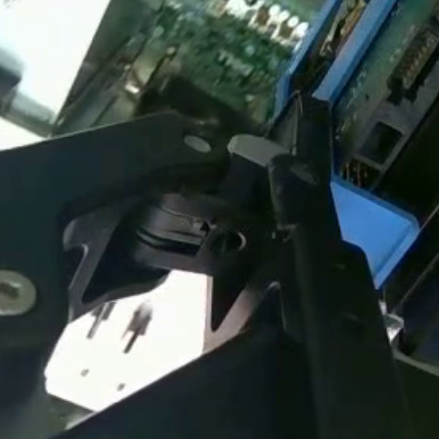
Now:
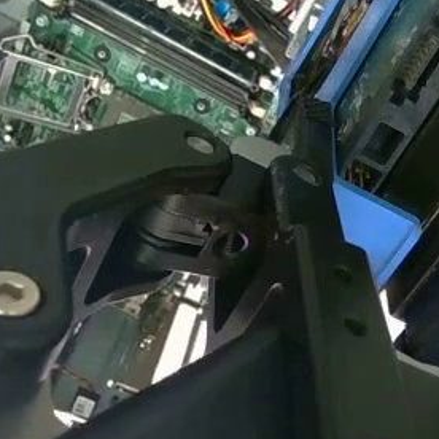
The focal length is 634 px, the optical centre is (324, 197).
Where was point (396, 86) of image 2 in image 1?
moved
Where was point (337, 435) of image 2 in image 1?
on the gripper
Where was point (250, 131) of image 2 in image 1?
out of view
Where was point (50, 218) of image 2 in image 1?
on the gripper
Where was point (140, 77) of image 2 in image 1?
out of view
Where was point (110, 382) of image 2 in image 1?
hidden
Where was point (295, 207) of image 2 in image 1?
on the gripper
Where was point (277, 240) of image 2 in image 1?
on the gripper
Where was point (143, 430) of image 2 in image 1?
on the gripper
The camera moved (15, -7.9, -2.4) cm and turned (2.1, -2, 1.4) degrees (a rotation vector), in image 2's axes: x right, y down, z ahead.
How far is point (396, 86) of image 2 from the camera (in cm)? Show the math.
In image 1: it moved, so can't triangulate
Depth by eye ~ 12.2 cm
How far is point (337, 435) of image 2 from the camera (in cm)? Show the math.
In image 1: it moves with the camera, so can't triangulate
Depth by eye ~ 6.4 cm
